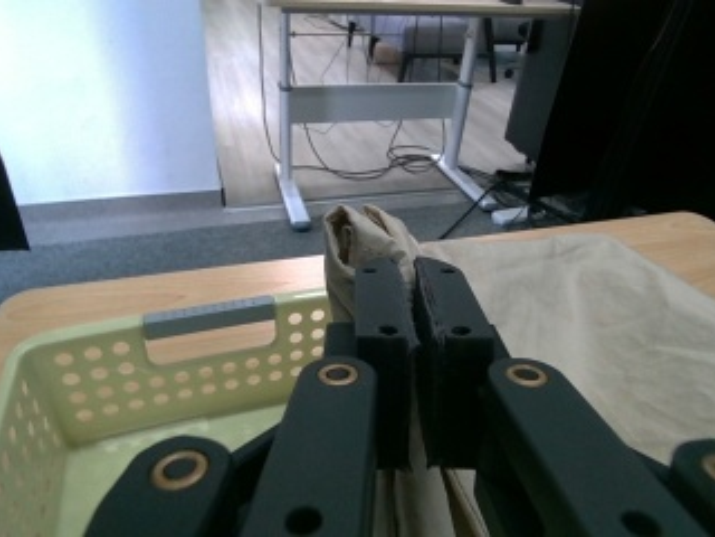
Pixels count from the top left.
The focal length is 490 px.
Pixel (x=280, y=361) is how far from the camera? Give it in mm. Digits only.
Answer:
329
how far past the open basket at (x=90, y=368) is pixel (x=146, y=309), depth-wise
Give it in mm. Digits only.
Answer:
132
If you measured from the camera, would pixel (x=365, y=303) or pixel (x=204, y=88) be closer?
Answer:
pixel (x=365, y=303)
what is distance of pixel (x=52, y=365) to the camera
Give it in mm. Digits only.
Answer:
273
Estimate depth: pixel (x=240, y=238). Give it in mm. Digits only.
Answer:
1682
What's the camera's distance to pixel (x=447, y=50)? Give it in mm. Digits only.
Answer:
3222
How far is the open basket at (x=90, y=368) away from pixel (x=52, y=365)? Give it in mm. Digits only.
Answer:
19
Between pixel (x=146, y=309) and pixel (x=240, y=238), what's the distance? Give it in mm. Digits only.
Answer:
1294
